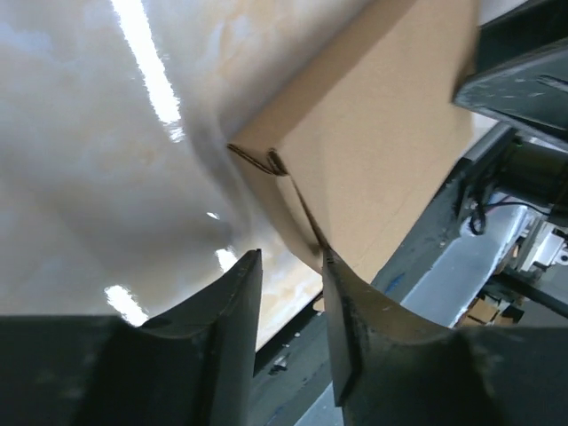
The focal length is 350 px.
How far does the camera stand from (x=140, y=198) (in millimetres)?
109

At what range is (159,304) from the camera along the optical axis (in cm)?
13.5

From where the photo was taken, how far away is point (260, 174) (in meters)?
0.118

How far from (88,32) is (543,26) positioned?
212 millimetres

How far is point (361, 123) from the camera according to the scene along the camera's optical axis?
0.129m

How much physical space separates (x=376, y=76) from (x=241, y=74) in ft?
0.160

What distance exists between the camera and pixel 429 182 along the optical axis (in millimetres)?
193

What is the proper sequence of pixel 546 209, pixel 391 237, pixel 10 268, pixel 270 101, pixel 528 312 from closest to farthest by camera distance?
pixel 10 268, pixel 270 101, pixel 391 237, pixel 546 209, pixel 528 312

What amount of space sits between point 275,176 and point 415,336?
0.078m

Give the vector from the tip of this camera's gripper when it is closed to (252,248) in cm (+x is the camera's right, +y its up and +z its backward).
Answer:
(-1.8, 0.3, -1.1)

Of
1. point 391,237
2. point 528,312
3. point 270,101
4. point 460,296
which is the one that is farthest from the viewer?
point 528,312

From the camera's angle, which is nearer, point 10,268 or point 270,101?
point 10,268

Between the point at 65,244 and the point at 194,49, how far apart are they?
2.66 inches

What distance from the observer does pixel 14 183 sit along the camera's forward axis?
0.083 meters

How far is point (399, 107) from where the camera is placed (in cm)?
14.3

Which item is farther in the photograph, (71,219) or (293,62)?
(293,62)

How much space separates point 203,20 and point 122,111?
0.035 m

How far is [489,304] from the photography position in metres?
4.065

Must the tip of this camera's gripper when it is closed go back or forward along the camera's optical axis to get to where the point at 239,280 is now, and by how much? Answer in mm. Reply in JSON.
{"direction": "back", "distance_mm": 43}

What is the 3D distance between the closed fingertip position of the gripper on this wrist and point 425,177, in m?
0.091

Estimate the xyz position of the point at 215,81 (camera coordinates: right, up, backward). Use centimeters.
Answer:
(-2.3, 4.2, -10.9)

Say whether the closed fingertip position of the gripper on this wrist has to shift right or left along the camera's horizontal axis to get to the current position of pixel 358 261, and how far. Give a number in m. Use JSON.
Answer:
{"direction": "right", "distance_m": 0.033}

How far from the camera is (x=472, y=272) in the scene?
64.6 centimetres

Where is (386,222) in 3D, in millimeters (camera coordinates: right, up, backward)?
(49, -4, -175)

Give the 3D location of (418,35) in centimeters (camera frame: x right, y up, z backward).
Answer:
(5.0, 6.9, -13.3)

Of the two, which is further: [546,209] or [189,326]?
[546,209]

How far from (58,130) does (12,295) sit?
4.8 cm
